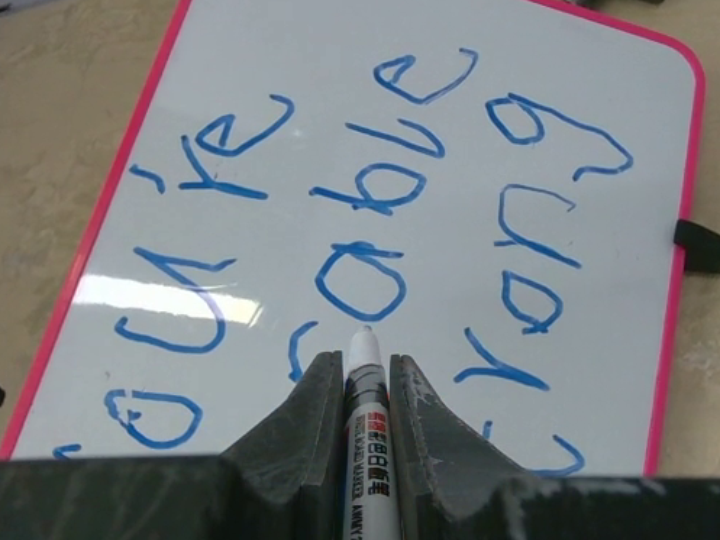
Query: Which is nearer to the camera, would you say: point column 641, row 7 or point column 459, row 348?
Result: point column 459, row 348
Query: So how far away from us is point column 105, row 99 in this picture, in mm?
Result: 637 mm
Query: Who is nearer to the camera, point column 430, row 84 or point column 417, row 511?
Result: point column 417, row 511
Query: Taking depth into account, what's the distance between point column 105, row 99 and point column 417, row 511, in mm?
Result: 657 mm
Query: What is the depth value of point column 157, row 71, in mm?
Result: 305 mm
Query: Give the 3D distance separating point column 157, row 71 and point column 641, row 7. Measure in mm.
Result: 310 mm
